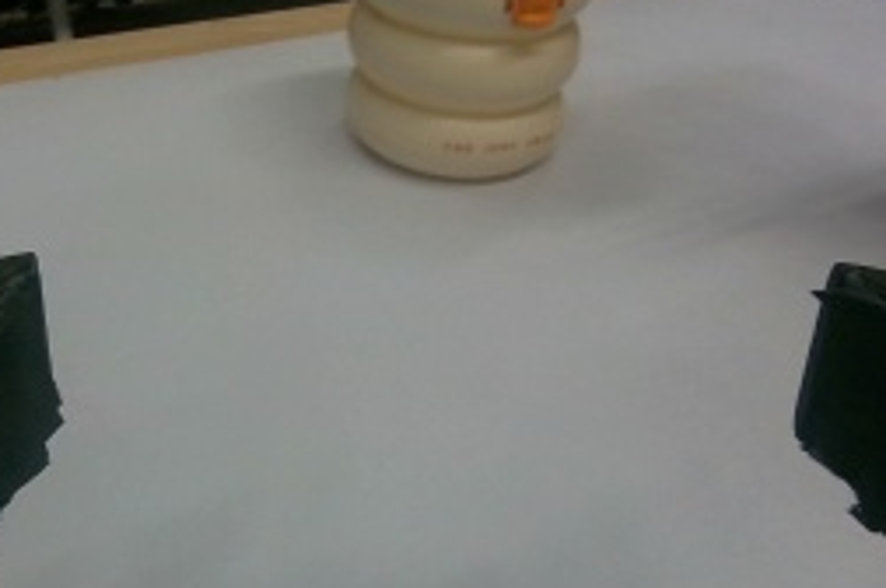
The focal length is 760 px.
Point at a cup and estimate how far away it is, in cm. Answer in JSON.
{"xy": [471, 12], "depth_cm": 28.7}
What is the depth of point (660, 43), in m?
0.484
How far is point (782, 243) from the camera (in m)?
0.315
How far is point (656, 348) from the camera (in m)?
0.261
